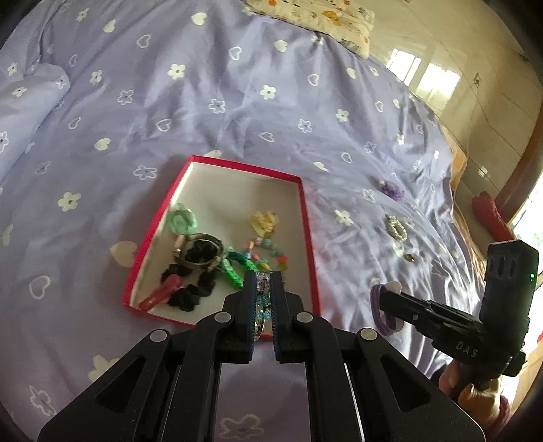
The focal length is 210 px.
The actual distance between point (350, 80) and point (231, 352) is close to 701 millimeters.
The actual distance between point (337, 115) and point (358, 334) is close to 640 millimeters.
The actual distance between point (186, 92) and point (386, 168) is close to 663 millimeters.
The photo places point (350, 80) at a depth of 489 millimeters.
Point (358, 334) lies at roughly 67 millimeters from the camera.
